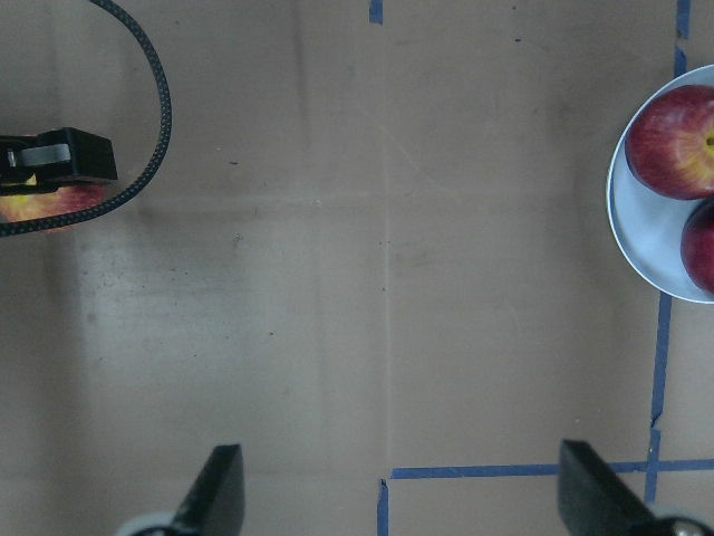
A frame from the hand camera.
Question: Find the depth of pixel (452, 94). Measure in m. Roughly is fine.
Answer: 0.40

Question: Find the depth of pixel (368, 176). Measure in m. Roughly is fine.
Answer: 0.41

Question: Find the depth of pixel (186, 219). Measure in m. Roughly is fine.
Answer: 0.41

Question: Find the depth of pixel (20, 265). Measure in m. Roughly is fine.
Answer: 0.42

Question: Find the depth of pixel (418, 308). Measure in m. Roughly is fine.
Answer: 0.43

Question: Find the depth of pixel (587, 230). Measure in m. Roughly is fine.
Answer: 0.42

